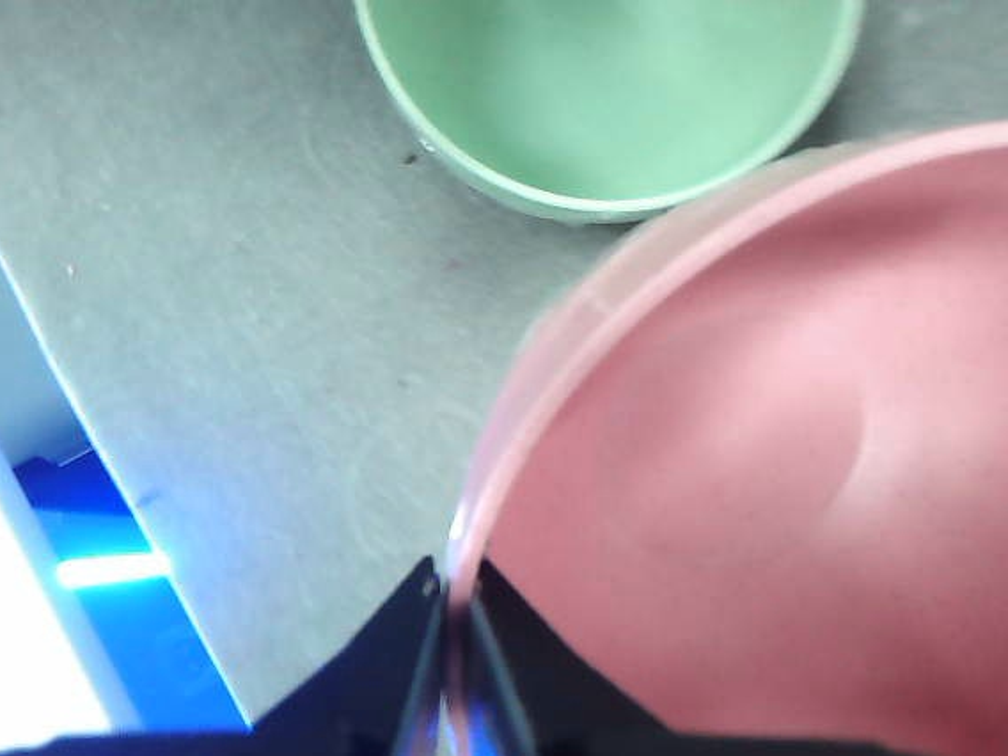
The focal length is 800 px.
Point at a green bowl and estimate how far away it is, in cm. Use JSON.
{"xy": [579, 110], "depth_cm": 29.5}
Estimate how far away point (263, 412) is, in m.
0.289
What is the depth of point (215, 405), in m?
0.289
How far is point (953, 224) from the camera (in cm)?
13.5
